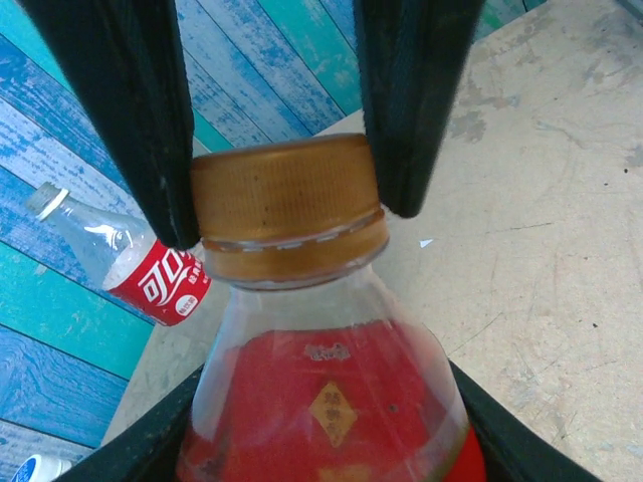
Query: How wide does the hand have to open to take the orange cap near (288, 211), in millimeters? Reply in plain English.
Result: The orange cap near (288, 211) is approximately 19 mm in width.
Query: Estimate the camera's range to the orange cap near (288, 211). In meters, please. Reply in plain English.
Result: In camera coordinates, the orange cap near (288, 211) has a depth of 0.055 m.
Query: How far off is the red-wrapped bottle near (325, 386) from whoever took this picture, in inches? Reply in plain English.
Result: The depth of the red-wrapped bottle near (325, 386) is 2.4 in.
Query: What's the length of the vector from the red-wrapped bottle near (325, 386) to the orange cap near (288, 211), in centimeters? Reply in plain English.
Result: A straight line from the red-wrapped bottle near (325, 386) to the orange cap near (288, 211) would be 2.8 cm long.
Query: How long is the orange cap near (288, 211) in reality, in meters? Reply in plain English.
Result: The length of the orange cap near (288, 211) is about 0.029 m.
